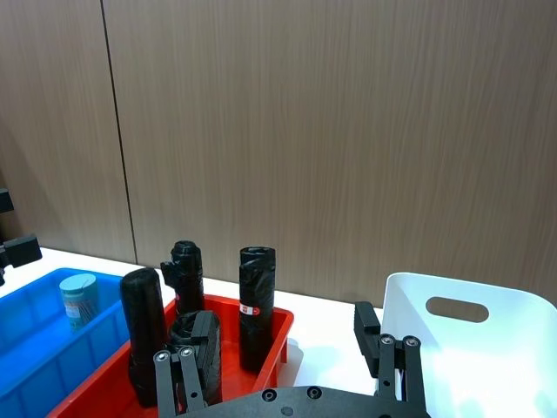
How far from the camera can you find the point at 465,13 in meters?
0.437

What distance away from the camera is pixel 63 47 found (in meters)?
0.630

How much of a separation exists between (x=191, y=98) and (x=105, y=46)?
0.188 m

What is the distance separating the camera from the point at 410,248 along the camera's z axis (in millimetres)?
552

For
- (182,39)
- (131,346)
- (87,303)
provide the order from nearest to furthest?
1. (131,346)
2. (87,303)
3. (182,39)

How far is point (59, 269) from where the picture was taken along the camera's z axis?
0.561 metres

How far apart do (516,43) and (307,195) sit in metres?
0.346

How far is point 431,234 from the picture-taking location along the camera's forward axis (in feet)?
1.755

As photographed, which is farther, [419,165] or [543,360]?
[419,165]

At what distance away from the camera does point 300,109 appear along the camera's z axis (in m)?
0.539

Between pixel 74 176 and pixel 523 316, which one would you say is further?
pixel 74 176

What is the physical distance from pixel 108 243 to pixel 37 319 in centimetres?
23.9

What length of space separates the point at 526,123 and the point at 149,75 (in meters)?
0.590

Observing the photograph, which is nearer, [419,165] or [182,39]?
[419,165]

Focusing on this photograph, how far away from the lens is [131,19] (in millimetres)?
579

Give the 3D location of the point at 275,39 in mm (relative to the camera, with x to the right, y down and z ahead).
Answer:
(-2, -259, 520)

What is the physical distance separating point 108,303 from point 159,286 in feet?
0.749

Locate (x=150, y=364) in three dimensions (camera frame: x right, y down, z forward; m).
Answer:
(-0.140, 0.172, 0.378)

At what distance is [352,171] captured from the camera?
0.543 m

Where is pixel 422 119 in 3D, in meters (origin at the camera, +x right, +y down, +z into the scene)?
(0.209, -0.129, 0.490)

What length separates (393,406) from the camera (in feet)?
0.356

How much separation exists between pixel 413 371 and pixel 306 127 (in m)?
0.462

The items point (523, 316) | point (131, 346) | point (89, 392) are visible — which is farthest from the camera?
point (523, 316)
